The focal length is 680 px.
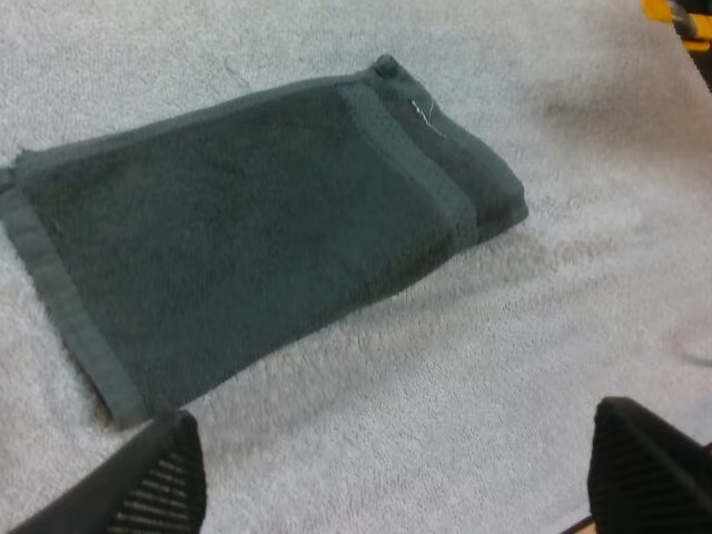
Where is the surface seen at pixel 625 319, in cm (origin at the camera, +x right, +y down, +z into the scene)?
(17.6, 2.8, 47.1)

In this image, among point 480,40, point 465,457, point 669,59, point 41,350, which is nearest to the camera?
point 41,350

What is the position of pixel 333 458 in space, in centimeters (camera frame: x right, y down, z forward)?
(-1.9, 9.0, 33.8)

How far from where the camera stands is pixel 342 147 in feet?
1.369

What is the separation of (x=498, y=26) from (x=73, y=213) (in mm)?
361

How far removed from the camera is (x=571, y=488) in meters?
0.398

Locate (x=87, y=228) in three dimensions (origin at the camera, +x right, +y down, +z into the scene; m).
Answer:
(-0.136, -0.024, 0.328)

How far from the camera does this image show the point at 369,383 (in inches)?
14.31

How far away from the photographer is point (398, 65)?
0.464m

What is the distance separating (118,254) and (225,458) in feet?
0.363

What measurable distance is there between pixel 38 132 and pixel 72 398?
5.34 inches

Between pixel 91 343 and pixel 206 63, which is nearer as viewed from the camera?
pixel 91 343

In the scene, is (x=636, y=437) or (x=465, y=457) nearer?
(x=636, y=437)

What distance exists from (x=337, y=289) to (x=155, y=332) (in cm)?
10.0

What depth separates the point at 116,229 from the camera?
0.334 m

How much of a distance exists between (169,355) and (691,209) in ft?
1.416

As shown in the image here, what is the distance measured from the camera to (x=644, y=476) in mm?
84

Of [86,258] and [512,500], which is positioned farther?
[512,500]

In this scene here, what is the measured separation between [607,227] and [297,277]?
0.253 meters

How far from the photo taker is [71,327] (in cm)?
30.5

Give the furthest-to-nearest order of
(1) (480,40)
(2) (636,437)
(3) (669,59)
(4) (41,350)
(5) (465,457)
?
(3) (669,59) → (1) (480,40) → (5) (465,457) → (4) (41,350) → (2) (636,437)

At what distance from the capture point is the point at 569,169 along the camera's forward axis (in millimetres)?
504

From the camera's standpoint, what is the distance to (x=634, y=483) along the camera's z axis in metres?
0.086
